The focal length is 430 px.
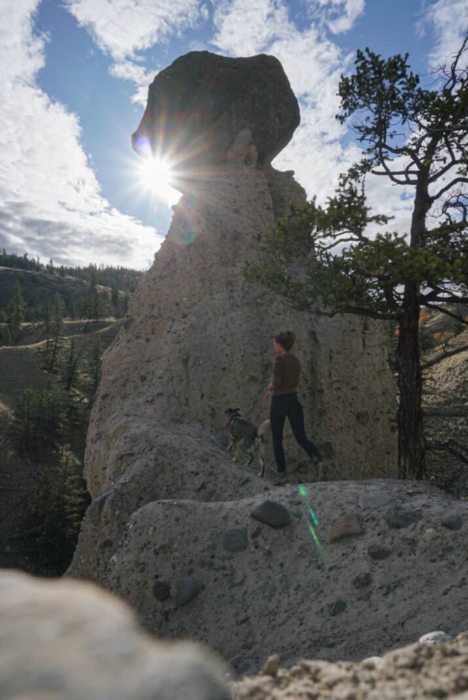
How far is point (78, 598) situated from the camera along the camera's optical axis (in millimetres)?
1420

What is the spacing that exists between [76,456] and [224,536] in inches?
1579

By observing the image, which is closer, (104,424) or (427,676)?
(427,676)

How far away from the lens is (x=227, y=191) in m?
12.7

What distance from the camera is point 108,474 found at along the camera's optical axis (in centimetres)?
763

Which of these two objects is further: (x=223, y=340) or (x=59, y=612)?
(x=223, y=340)

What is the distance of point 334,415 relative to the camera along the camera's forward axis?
10344 millimetres

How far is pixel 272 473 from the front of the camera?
837 cm

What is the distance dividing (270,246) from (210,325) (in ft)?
8.52

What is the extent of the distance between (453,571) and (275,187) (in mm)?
12377

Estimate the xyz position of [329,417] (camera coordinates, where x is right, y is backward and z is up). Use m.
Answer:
(2.29, -10.28, -1.61)

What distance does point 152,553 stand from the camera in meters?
4.73

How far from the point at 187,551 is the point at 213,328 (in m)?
6.31

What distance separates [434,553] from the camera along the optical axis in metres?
3.90

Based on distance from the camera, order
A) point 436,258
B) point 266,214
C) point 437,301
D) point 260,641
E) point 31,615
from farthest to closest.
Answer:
point 266,214
point 437,301
point 436,258
point 260,641
point 31,615

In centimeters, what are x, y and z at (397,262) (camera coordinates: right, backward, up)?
(257, -673, 137)

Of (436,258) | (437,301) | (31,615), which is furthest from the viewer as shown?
(437,301)

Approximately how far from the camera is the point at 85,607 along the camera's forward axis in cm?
135

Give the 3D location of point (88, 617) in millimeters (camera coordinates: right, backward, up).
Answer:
(-437, -1288, -806)

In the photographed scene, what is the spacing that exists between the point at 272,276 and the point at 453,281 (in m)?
3.27

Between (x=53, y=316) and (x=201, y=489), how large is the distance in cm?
7842

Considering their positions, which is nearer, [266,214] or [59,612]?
[59,612]

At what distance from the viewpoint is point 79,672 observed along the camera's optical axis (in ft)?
3.43
